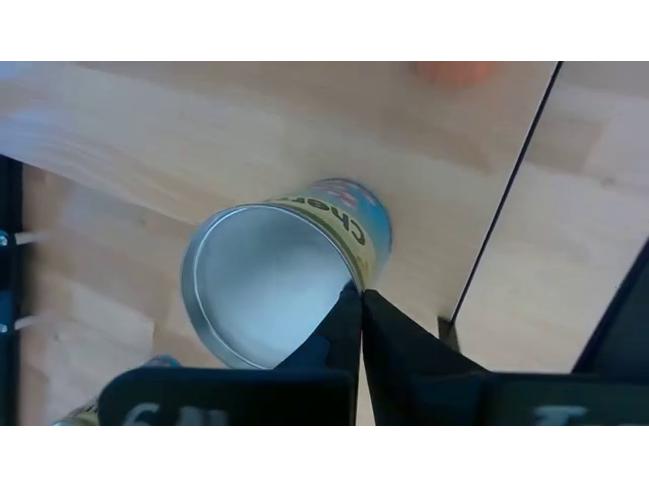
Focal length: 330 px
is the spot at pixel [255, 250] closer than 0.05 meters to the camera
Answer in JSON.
{"value": false}

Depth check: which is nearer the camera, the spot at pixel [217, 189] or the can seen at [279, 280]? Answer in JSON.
{"value": "can seen at [279, 280]"}

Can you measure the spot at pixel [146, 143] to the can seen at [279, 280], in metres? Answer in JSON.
{"value_m": 0.185}

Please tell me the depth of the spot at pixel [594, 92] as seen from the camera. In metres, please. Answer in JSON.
{"value_m": 0.188}

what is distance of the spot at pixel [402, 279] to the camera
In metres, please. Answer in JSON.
{"value_m": 0.199}

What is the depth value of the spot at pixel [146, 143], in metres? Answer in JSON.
{"value_m": 0.240}

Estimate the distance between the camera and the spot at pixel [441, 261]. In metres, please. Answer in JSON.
{"value_m": 0.233}

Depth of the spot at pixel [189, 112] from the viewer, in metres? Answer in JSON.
{"value_m": 0.224}

